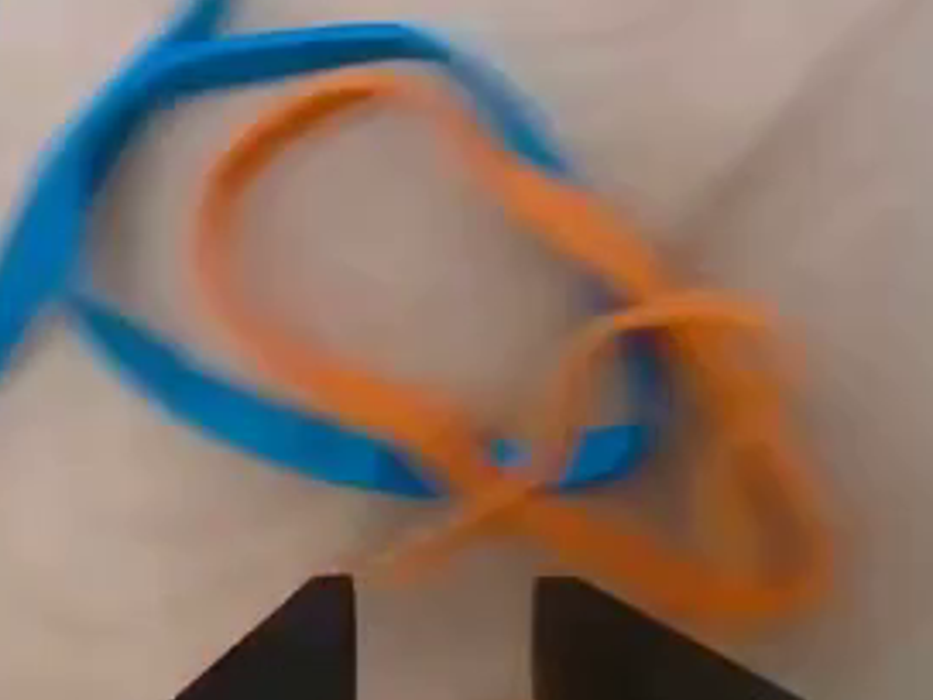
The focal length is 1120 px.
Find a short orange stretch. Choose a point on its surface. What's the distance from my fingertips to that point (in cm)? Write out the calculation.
Where the fingertips would meet: pixel (451, 643), depth: about 11.0 cm
Short orange stretch: pixel (732, 578), depth: about 11.4 cm
Ahead = object depth - fingertip depth = 11.4 - 11.0 = 0.4 cm
Right of the fingertips: about 2.9 cm
Down from the fingertips: about -0.6 cm
Distance = sqrt(ahead^2 + right^2 + down^2) = sqrt(0.4^2 + 2.9^2 + (-0.6)^2) = 3.0 cm
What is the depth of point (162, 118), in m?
0.118
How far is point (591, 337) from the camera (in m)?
0.109
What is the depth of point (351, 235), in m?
0.116
